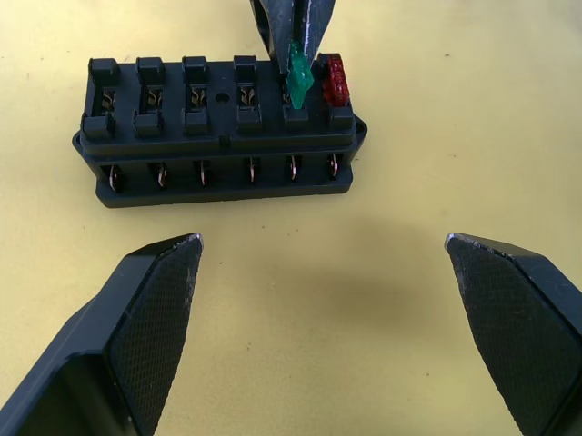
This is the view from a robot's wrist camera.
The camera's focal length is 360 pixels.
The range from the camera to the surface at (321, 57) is 13.2 centimeters.
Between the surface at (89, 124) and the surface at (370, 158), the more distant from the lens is the surface at (370, 158).
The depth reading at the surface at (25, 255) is 12.4 centimeters.
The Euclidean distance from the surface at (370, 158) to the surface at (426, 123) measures 3.4 centimeters.
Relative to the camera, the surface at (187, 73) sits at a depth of 12.6 centimeters.
